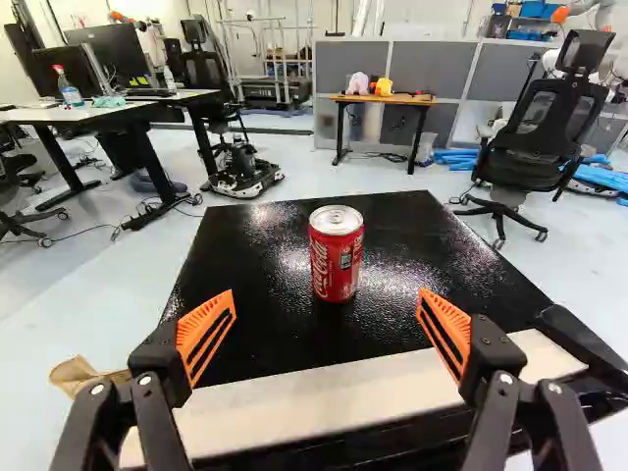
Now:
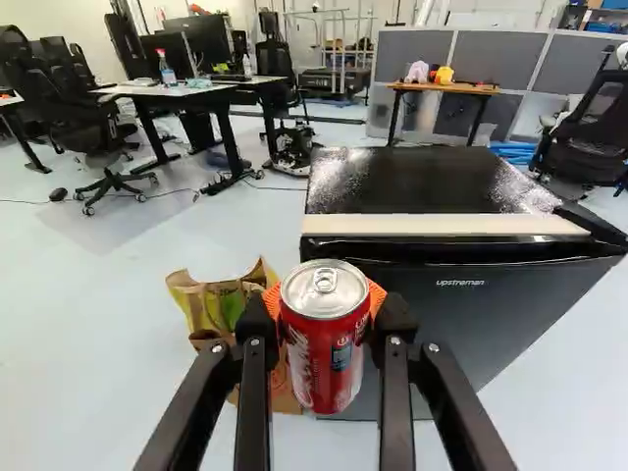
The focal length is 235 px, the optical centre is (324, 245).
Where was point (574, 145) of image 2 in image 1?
[512, 154]
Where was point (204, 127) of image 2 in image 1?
[129, 146]
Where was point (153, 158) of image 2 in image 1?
[65, 188]
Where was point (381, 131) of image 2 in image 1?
[329, 142]
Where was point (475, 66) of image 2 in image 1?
[412, 75]
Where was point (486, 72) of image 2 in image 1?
[423, 81]
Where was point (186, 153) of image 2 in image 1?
[109, 178]
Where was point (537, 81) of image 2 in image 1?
[470, 90]
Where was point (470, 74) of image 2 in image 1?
[408, 83]
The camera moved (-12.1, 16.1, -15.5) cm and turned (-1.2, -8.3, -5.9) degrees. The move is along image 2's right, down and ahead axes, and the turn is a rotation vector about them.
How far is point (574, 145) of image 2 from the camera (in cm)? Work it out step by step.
Same point in image 1: (512, 154)
Lens distortion: too large to triangulate
Estimated depth ≈ 145.7 cm
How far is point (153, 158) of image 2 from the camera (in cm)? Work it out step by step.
Same point in image 1: (65, 188)
Lens distortion: too large to triangulate
Estimated depth ≈ 289.5 cm
